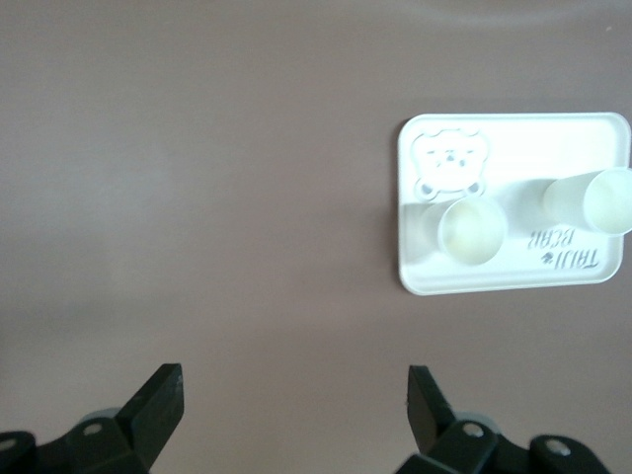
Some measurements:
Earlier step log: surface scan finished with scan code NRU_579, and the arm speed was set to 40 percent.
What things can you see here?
White tray, two white cups, black gripper fingers
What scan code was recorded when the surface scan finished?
The recorded scan code was NRU_579.
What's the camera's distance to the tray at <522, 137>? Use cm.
approximately 48.3 cm
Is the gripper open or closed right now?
Open
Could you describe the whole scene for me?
A white tray with a cartoon bear design and some lettering sits on a plain brownish-grey surface, with two white cups on it. Two black gripper fingers reach in from the bottom edge of the picture.
